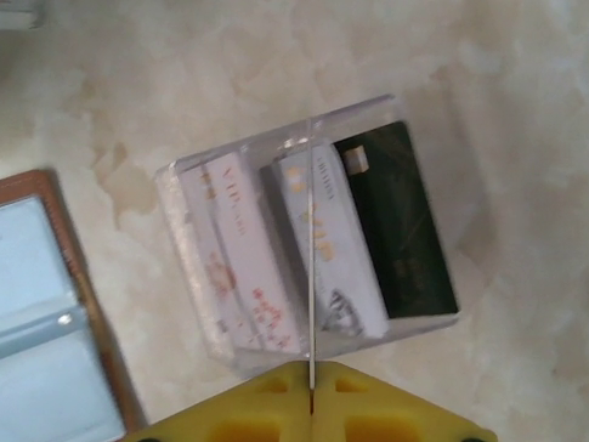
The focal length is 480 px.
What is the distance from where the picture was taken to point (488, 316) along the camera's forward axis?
0.272m

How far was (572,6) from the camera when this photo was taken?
26.3cm

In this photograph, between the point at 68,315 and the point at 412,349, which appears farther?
the point at 412,349

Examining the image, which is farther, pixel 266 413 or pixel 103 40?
pixel 103 40

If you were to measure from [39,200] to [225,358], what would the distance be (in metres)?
0.126

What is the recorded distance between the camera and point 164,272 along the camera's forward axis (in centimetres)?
25.7

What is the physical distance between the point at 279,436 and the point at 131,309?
0.208 meters

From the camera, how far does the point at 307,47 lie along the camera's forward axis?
25.5 cm

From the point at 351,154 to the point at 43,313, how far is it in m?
0.173

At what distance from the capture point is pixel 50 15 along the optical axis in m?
0.245

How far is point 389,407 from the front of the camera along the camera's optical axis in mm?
72

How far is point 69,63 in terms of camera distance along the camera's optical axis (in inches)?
9.72

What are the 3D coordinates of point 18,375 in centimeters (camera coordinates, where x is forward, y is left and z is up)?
(24.5, 13.8, -7.8)

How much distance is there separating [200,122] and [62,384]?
15.2 centimetres

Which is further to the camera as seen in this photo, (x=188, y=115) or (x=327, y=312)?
(x=188, y=115)

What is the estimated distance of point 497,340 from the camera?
0.896 ft

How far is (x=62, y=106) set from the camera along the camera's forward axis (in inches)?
9.77

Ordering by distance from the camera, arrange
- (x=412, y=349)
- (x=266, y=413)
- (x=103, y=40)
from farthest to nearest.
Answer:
(x=412, y=349) > (x=103, y=40) > (x=266, y=413)

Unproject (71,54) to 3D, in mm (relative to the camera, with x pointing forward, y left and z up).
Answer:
(247, 115, 86)

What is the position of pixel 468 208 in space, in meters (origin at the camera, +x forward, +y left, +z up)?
(0.267, -0.098, 0.007)

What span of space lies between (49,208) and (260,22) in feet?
0.480

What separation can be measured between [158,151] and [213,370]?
0.399 feet

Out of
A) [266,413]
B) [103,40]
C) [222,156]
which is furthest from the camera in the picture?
[103,40]
